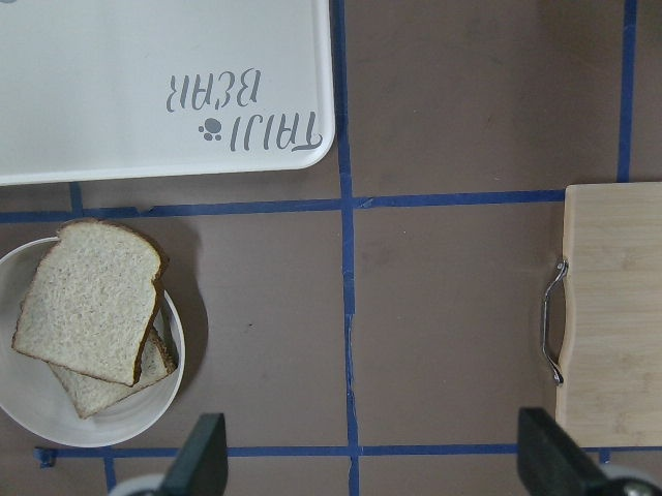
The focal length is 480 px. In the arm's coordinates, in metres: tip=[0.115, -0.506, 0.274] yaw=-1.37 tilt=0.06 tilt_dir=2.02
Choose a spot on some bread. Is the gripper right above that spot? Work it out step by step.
Bread: at (91, 299)
Going straight down, the gripper lands at: (364, 279)
Gap right in the image ≈ -0.230 m
Gap up in the image ≈ -0.008 m
Image right, in the arm's axes = (cos(yaw), sin(yaw)) = (cos(-1.37), sin(-1.37)) = (0.199, -0.980)
Image up, in the arm's axes = (-sin(yaw), cos(yaw)) = (0.980, 0.199)
Move = gap right × image right + gap up × image up = -0.230 × (0.199, -0.980) + (-0.008) × (0.980, 0.199) = (-0.054, 0.224) m
Target = tip + move = (0.115, -0.506) + (-0.054, 0.224) = (0.061, -0.282) m
Distance to move = √((-0.054)² + 0.224²) = 0.230 m
Lined up (within 0.02 m)? 0.230 ≥ 0.02, so no
